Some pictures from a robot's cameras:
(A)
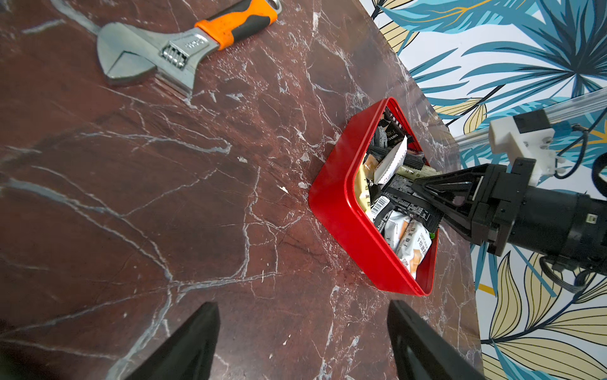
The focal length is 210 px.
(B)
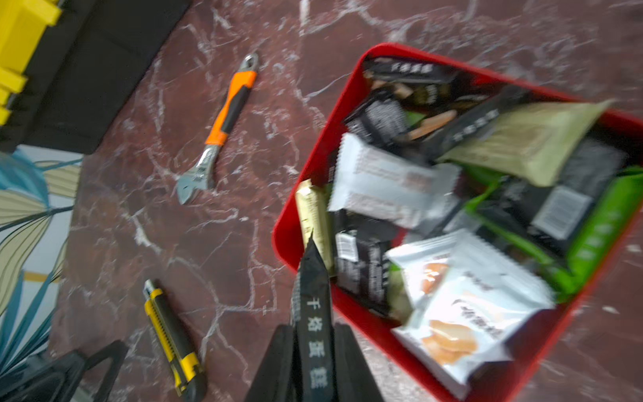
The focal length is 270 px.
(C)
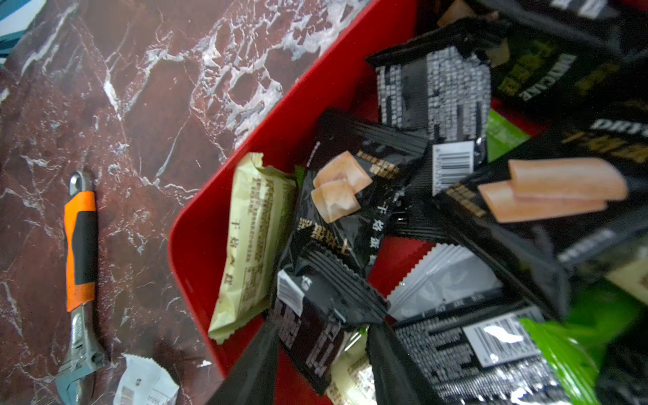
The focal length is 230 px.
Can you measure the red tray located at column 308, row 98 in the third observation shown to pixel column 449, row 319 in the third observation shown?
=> about 107 millimetres
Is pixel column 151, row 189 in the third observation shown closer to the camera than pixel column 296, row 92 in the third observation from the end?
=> yep
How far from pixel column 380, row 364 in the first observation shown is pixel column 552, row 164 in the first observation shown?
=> about 281 millimetres
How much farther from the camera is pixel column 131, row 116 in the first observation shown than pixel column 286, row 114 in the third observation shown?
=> 49 millimetres
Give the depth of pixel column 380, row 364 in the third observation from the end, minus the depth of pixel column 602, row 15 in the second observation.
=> 73 millimetres
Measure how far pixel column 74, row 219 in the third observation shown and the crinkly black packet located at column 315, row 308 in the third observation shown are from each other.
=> about 253 millimetres
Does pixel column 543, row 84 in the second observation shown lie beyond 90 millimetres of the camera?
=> yep
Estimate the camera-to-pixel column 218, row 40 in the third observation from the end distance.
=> about 185 millimetres
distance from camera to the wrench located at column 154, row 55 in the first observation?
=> about 149 millimetres
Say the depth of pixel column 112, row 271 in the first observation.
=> about 126 millimetres
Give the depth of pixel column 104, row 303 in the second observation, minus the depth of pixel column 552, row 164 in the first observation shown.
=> 212 millimetres
